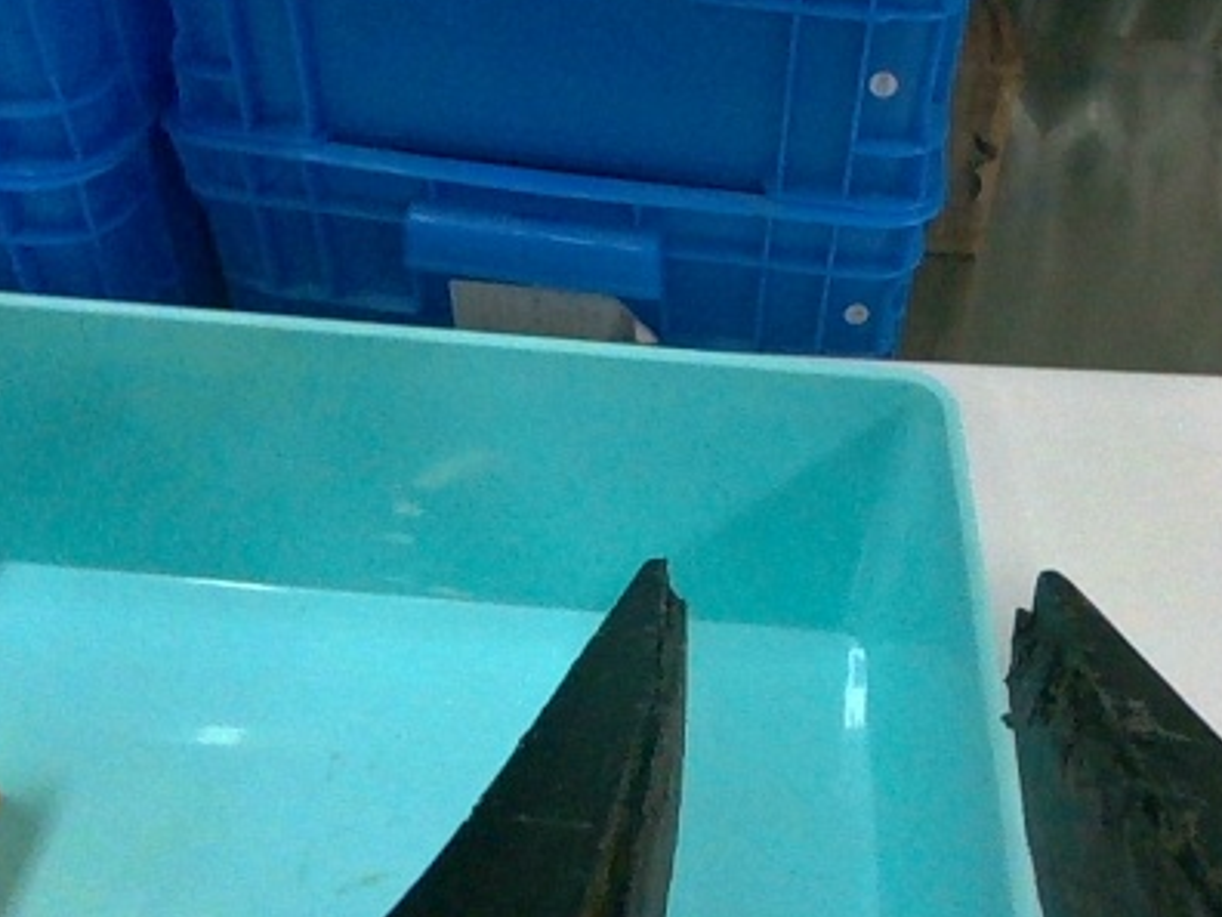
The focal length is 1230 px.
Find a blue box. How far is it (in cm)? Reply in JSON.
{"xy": [328, 230], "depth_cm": 51.3}
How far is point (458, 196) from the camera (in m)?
0.495
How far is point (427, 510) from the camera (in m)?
0.362
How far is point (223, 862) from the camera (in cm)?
31.5
